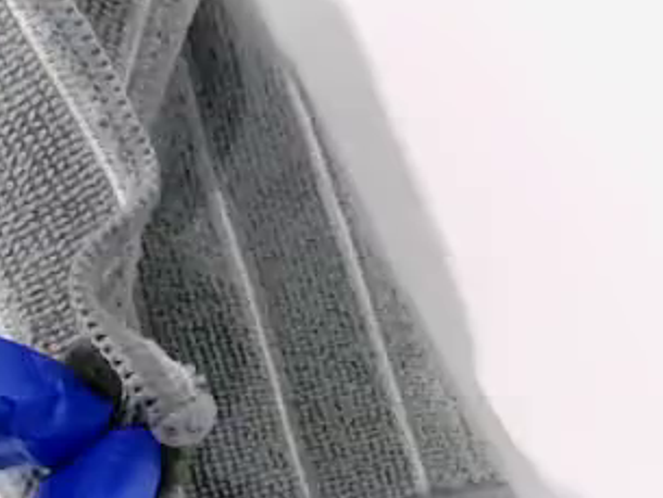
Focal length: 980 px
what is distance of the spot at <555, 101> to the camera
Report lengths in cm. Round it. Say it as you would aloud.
twenty-two centimetres
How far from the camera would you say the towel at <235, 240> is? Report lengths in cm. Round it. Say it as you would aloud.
twenty-two centimetres
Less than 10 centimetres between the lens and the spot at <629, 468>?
no
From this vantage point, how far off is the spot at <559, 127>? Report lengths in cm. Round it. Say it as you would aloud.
twenty-two centimetres
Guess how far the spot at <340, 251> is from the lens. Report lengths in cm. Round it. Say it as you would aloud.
twenty-two centimetres
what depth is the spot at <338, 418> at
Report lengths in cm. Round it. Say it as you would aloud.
twenty-one centimetres
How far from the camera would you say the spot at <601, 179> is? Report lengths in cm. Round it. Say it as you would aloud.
twenty-two centimetres
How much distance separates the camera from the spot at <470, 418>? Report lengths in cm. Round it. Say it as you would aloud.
twenty-three centimetres
